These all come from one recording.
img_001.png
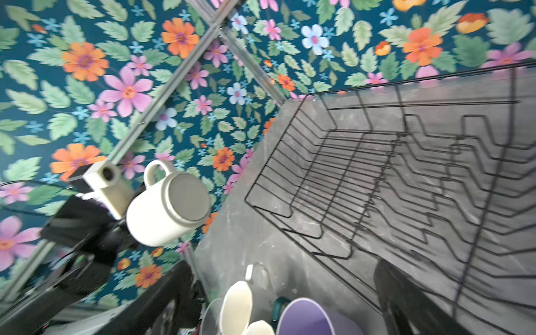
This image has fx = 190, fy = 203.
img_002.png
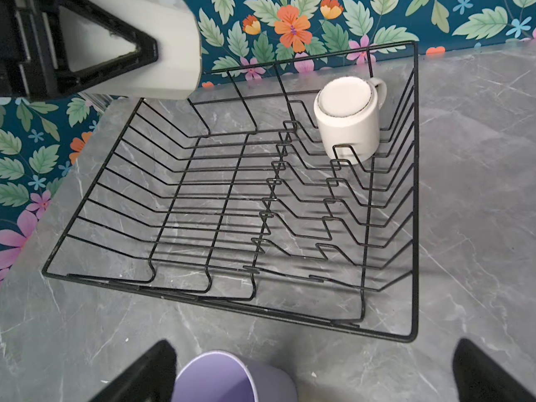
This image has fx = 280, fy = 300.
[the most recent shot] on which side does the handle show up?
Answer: right
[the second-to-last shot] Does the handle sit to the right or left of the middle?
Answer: left
